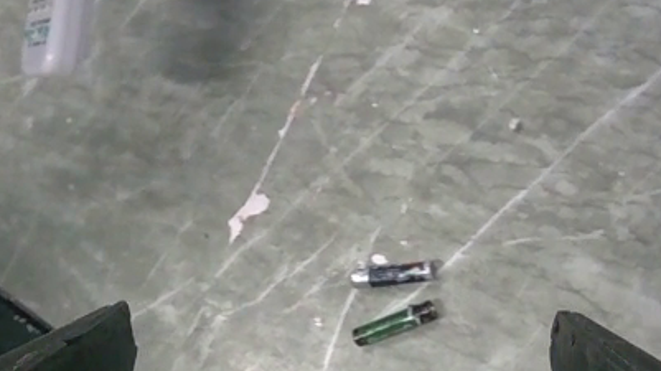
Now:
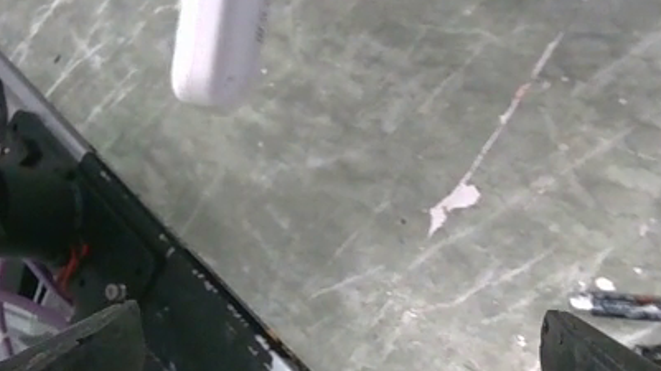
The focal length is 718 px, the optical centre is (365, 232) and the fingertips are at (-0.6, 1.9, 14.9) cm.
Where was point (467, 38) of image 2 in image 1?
[246, 69]
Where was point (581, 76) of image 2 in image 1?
[340, 89]
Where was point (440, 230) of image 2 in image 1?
[239, 237]
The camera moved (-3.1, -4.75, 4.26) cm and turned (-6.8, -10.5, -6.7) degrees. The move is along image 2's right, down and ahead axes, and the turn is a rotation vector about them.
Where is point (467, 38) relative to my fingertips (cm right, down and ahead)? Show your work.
In image 1: (246, 69)
Lens distortion: small
With the camera's turn undone = (246, 69) rotated by (6.8, 10.5, 6.7) degrees = (402, -27)
Parallax in x = 402 - 467 = -65 px
Pixels from centre = 402 - 365 = 37 px
Depth = (focal length × move right - pixels from centre × move ahead) / parallax = (718 × (-3.1) - 37 × 4.26) / (-65) = (-2225.8 - 157.62) / (-65) = -2383.42 / (-65) = 36.7 cm
Right of the camera = (x - centre x) × depth / focal length = (467 - 365) × 36.7 / 718 = 5.2 cm
Down from the camera = (y - centre y) × depth / focal length = (38 - 232) × 36.7 / 718 = -9.9 cm
From the fingertips = (right, down, depth) - fingertips = (5.2, -9.9, 36.7) - (-0.6, 1.9, 14.9) = (5.8, -11.8, 21.8) cm
Is that point where the fingertips would close? no
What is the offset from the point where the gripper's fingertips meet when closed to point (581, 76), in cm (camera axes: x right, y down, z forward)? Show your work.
In image 1: (340, 89)
Lens distortion: small
With the camera's turn undone = (340, 89) rotated by (6.8, 10.5, 6.7) degrees = (496, 1)
Parallax in x = 496 - 581 = -85 px
Pixels from centre = 496 - 365 = 131 px
Depth = (focal length × move right - pixels from centre × move ahead) / parallax = (718 × (-3.1) - 131 × 4.26) / (-85) = (-2225.8 - 558.06) / (-85) = -2783.86 / (-85) = 32.8 cm
Right of the camera = (x - centre x) × depth / focal length = (581 - 365) × 32.8 / 718 = 9.9 cm
Down from the camera = (y - centre y) × depth / focal length = (76 - 232) × 32.8 / 718 = -7.1 cm
From the fingertips = (right, down, depth) - fingertips = (9.9, -7.1, 32.8) - (-0.6, 1.9, 14.9) = (10.5, -9.0, 17.9) cm
Is that point where the fingertips would close? no
